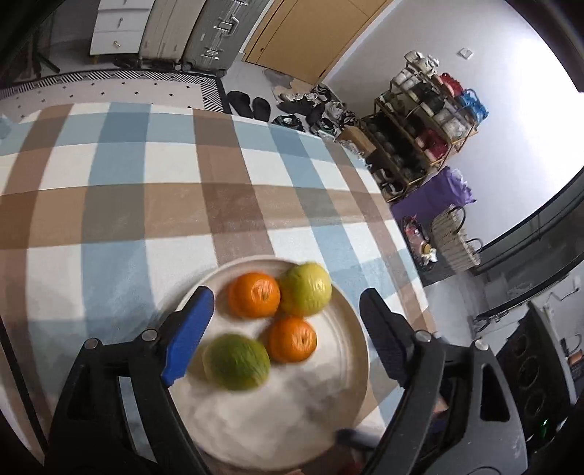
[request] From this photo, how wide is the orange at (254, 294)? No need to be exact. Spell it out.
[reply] four centimetres
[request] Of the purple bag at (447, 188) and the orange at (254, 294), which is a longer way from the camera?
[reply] the purple bag
